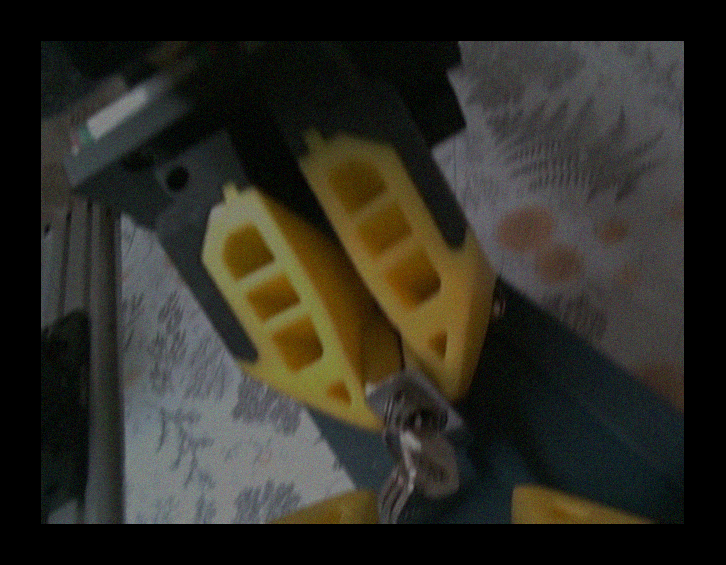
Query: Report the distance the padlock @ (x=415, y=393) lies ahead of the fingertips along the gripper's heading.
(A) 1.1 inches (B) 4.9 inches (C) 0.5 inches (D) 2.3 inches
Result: (A)
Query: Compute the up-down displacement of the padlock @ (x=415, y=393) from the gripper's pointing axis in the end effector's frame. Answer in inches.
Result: 0.3 inches up
